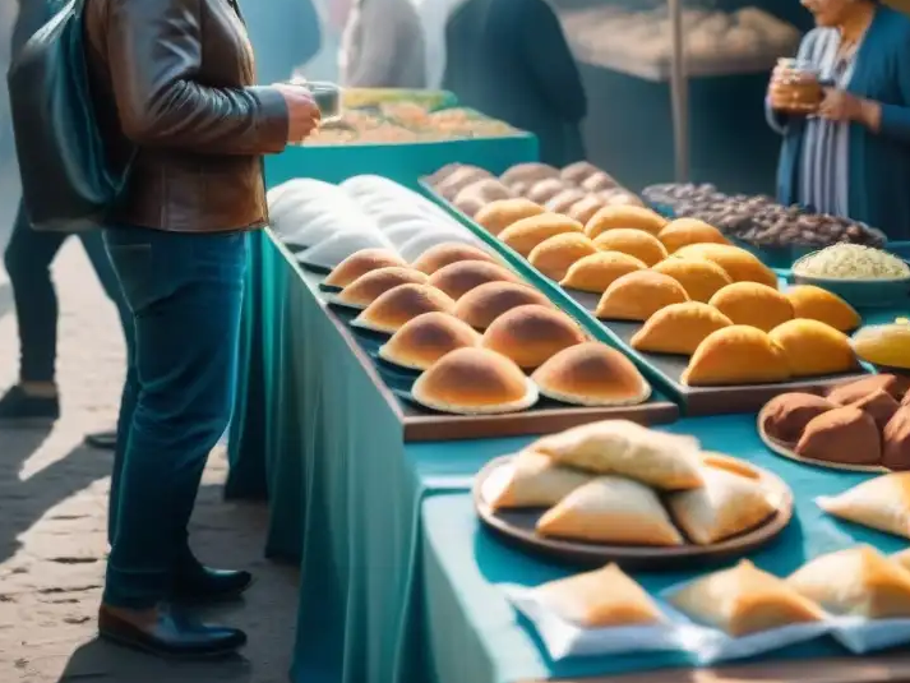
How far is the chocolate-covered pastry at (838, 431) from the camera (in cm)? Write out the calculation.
Opposite edges: (794, 447), (882, 447)
Physical size: about 15.0 cm
Size in the image = 882 - 794 = 88 px
Focal length: about 1440 px
Depth = focal length * physical size / size in the image = 1440 * 15.0 / 88 = 245.5 cm
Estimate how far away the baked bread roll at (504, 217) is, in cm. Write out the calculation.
Opposite edges: (474, 218), (544, 209)
Physical size: about 21.3 cm
Size in the image = sqrt((544 - 474)^2 + (218 - 209)^2) = 71 px
Depth = focal length * physical size / size in the image = 1440 * 21.3 / 71 = 432.0 cm
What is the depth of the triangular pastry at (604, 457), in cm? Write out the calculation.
Opposite edges: (535, 443), (699, 482)
Physical size: about 26.5 cm
Size in the image = sqrt((699 - 535)^2 + (482 - 443)^2) = 169 px
Depth = focal length * physical size / size in the image = 1440 * 26.5 / 169 = 225.8 cm
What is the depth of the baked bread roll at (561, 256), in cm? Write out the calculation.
Opposite edges: (539, 271), (584, 234)
Physical size: about 15.2 cm
Size in the image = sqrt((584 - 539)^2 + (271 - 234)^2) = 58 px
Depth = focal length * physical size / size in the image = 1440 * 15.2 / 58 = 377.4 cm
